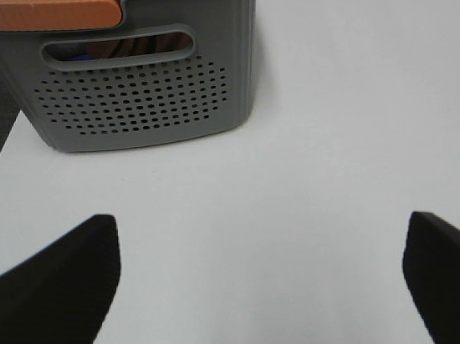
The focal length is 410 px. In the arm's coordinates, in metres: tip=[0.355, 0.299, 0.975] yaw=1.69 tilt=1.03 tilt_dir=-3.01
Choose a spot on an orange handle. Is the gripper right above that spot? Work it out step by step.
Orange handle: at (58, 12)
Going straight down, the gripper lands: below the picture
Error right in the picture ≈ -0.137 m
Error up in the picture ≈ 0.191 m
Picture right, in the arm's axes = (cos(yaw), sin(yaw)) = (cos(1.69), sin(1.69)) = (-0.119, 0.993)
Picture up, in the arm's axes = (-sin(yaw), cos(yaw)) = (-0.993, -0.119)
Move = error right × picture right + error up × picture up = -0.137 × (-0.119, 0.993) + 0.191 × (-0.993, -0.119) = (-0.173, -0.159) m
Goal = tip + move = (0.355, 0.299) + (-0.173, -0.159) = (0.182, 0.140) m
Length of the move = √((-0.173)² + (-0.159)²) = 0.235 m
Lined up (within 0.02 m)? 0.235 ≥ 0.02, so no
